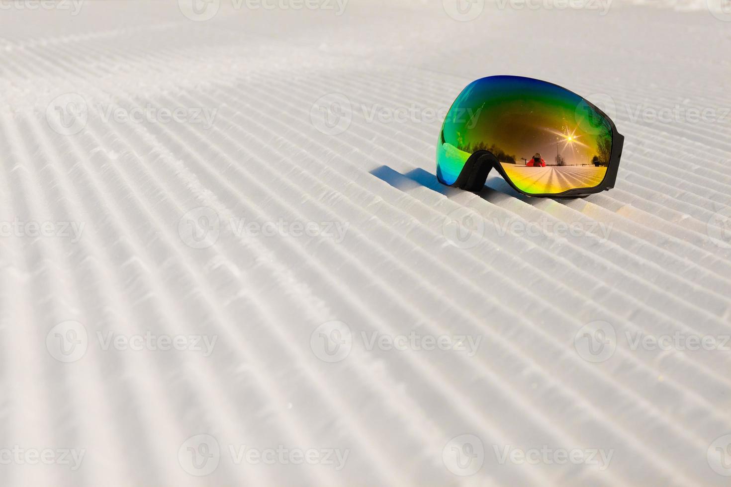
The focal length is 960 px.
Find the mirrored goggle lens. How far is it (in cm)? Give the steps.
Location: (527, 134)
Endpoints: (445, 120), (610, 149)
Span in the image = sqrt((610 - 445)**2 + (149 - 120)**2) = 168 px
Physical span ~ 15.5 cm
Distance from the camera = focal length * physical span / span in the image = 960 * 15.5 / 168 = 88.6 cm
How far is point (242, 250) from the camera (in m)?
0.781
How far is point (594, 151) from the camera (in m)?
0.889
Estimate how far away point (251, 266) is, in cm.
75.7
